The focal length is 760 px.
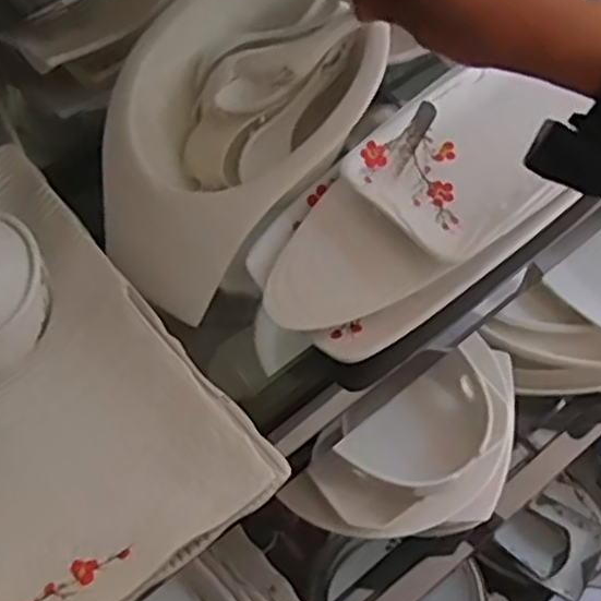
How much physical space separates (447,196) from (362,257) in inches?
2.85

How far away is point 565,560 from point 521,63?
92.8cm

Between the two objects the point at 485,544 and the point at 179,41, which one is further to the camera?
the point at 485,544

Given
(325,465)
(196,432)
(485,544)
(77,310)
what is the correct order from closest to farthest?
(196,432), (77,310), (325,465), (485,544)

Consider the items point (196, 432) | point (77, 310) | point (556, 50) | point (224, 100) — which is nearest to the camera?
point (556, 50)

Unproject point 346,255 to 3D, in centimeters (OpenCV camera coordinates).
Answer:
(3.2, -3.1, 53.3)

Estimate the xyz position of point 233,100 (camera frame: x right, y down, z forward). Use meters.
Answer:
(-0.048, -0.145, 0.559)

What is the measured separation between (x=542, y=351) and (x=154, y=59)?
1.600ft

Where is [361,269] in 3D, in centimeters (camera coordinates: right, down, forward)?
(4.3, -2.1, 53.0)

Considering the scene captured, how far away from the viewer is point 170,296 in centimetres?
55.4

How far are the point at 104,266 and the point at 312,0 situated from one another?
250 millimetres

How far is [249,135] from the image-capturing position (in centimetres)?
56.0

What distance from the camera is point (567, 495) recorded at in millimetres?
1181

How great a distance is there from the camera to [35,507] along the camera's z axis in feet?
1.525

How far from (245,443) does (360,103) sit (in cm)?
25.7

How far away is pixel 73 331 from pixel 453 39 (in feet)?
0.969

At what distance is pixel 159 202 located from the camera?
0.541m

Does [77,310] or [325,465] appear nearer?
[77,310]

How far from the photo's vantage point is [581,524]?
1.169 meters

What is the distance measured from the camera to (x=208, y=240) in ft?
1.787

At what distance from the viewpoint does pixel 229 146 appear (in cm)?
55.5

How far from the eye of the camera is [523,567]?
3.754 ft

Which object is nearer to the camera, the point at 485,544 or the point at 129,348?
the point at 129,348
